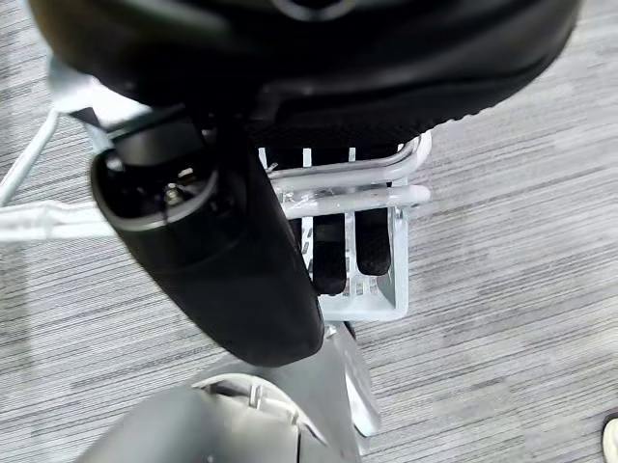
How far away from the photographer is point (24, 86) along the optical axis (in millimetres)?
818

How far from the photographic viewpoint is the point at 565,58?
2.265 feet

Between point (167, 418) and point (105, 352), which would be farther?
point (105, 352)

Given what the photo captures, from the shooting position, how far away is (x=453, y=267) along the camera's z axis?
60.8 centimetres

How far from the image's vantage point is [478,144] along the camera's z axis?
0.66m

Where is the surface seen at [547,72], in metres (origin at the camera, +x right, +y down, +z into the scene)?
(0.568, -0.399, 0.687)

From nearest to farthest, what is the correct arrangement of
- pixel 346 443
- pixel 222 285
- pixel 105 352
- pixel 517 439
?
pixel 222 285 → pixel 346 443 → pixel 517 439 → pixel 105 352

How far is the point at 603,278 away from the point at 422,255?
357 millimetres

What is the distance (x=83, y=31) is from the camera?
1.53 inches

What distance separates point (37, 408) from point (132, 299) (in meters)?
0.31

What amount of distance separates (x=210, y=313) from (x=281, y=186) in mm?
64

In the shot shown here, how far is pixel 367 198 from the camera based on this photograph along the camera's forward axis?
117 millimetres

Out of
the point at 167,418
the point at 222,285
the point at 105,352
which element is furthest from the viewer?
the point at 105,352

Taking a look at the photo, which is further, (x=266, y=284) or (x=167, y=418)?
(x=167, y=418)

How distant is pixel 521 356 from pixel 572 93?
61.0 cm

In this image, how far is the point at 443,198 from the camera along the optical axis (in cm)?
64.1

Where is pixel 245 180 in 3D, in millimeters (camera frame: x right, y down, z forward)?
(-12, -11, 54)

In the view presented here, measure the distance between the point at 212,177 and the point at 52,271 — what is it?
2.860 feet

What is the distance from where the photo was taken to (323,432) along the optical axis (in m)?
0.15

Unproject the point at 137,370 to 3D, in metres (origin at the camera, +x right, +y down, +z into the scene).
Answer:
(-0.367, 0.281, 0.630)

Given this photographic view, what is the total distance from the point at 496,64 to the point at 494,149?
74.3 centimetres

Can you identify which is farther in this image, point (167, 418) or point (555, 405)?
point (555, 405)

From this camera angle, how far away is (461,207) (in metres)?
0.63
